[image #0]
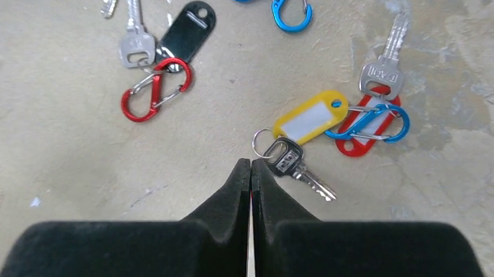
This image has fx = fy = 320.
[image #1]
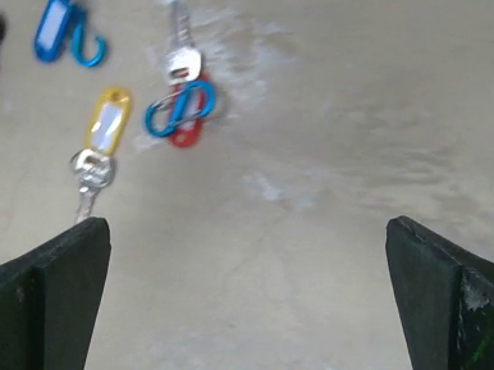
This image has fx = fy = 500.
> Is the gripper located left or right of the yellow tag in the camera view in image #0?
left
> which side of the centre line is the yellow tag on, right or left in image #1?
left
